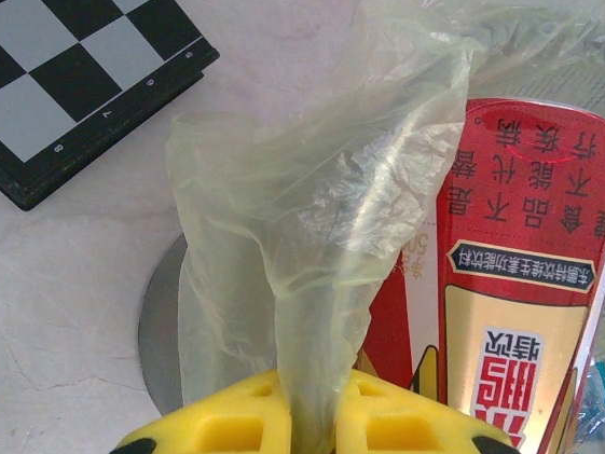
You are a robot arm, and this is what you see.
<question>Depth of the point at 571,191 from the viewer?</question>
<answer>0.100 meters</answer>
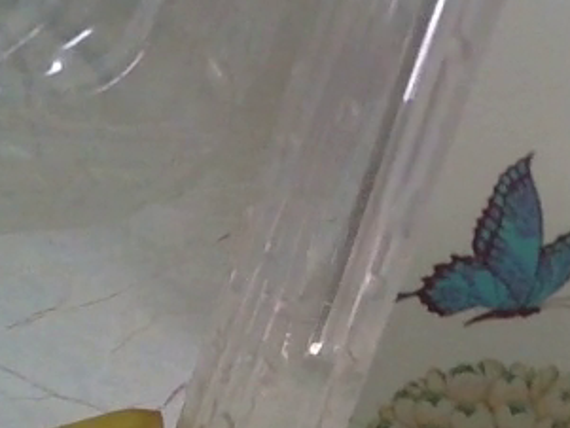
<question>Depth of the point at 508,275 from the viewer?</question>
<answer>0.062 meters</answer>
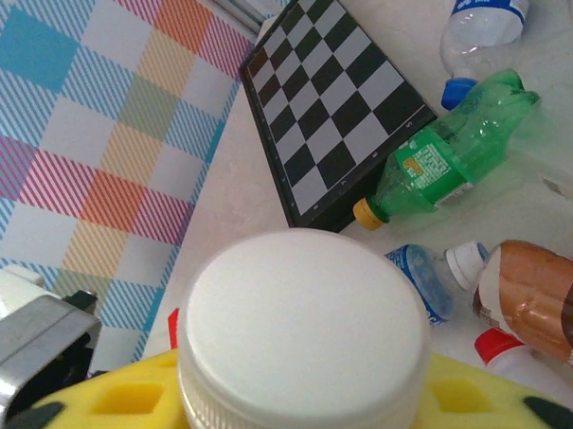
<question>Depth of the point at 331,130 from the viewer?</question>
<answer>0.401 meters</answer>
